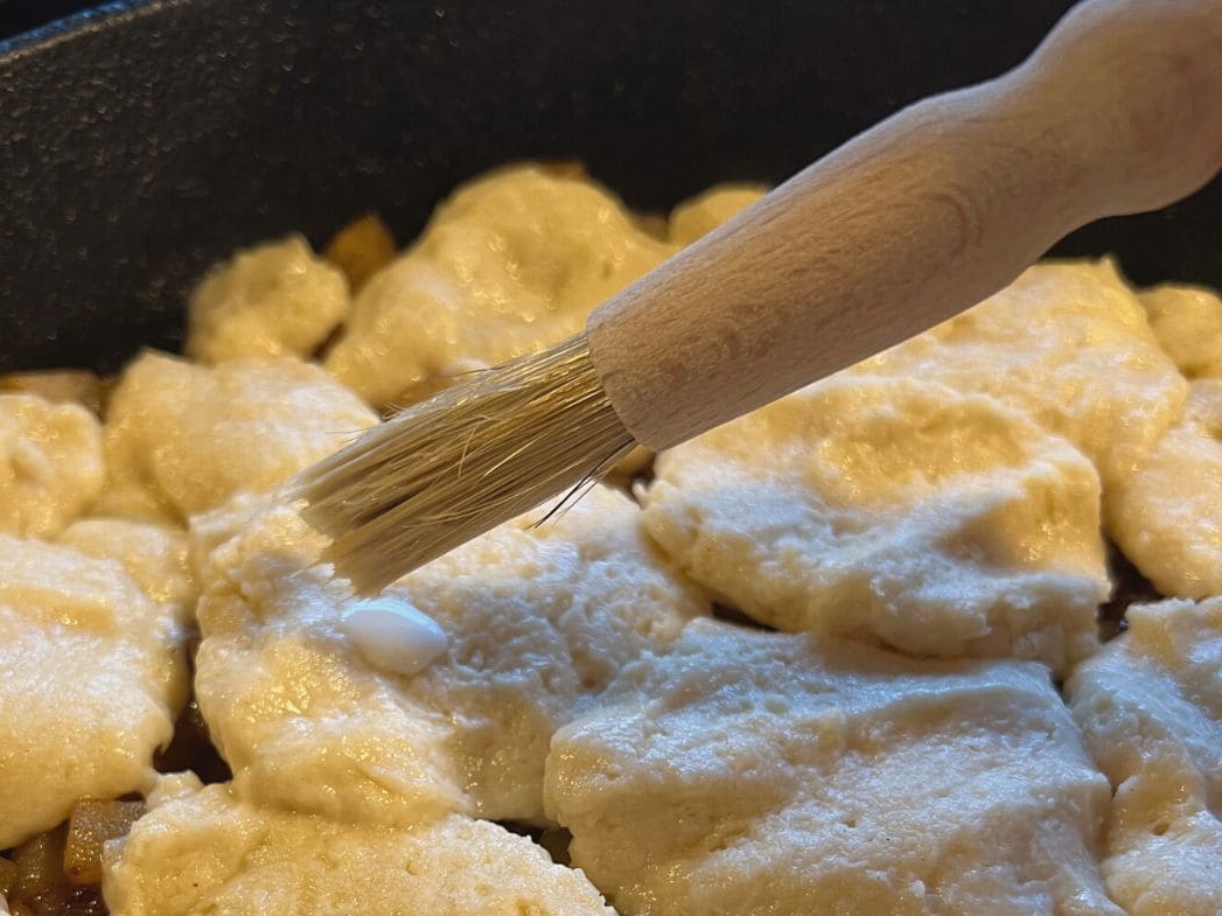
Question: Would pixel x=1122, y=376 be farther from the viewpoint than the brush bristle near x=461, y=465?
Answer: Yes

Question: the camera and the cream droplet on dough near x=393, y=635 less than 0.5 metres apart?
Answer: Yes

Question: Say the depth of pixel x=602, y=384. (Unit: metres)
Answer: 0.239

Question: Please estimate how far the brush bristle near x=461, y=465 lies from the cream droplet on dough near x=393, y=635. (Unit: metres)
Answer: 0.025

Question: Estimate the camera's range to pixel x=866, y=623. (Unit: metres)
Answer: 0.265

Question: Pixel x=602, y=384 is how far from pixel x=866, y=623 (metres)?
Answer: 0.049

Question: How far does pixel x=845, y=792 lie from the point of view of this shot (metres)?
Answer: 0.248

Question: How far is pixel x=845, y=792 located from pixel x=1122, y=376 (metres)?
Answer: 0.087

